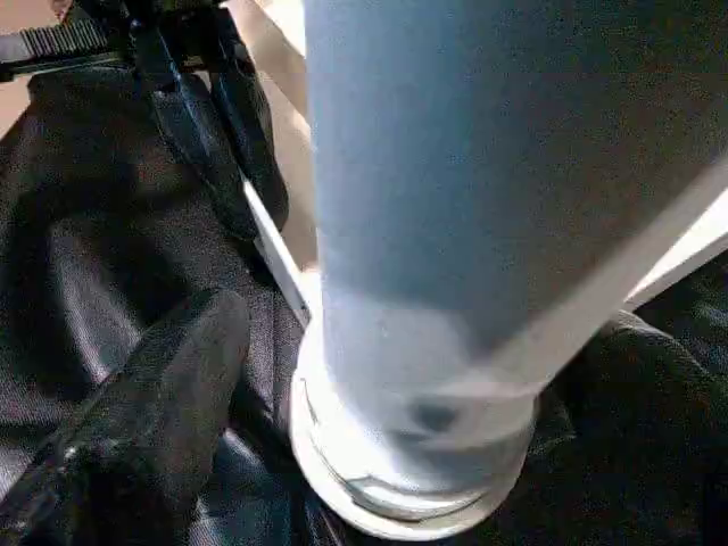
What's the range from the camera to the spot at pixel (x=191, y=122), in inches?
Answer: ~6.8 inches
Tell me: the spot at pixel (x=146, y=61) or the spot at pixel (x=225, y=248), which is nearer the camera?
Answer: the spot at pixel (x=146, y=61)
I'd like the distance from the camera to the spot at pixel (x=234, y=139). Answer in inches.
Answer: ~7.2 inches
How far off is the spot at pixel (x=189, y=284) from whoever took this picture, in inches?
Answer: ~7.7 inches
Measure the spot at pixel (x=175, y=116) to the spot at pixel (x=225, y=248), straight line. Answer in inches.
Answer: ~2.4 inches
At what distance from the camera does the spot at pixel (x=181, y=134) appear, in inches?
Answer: ~6.9 inches
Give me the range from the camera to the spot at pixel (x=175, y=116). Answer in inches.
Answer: ~6.9 inches
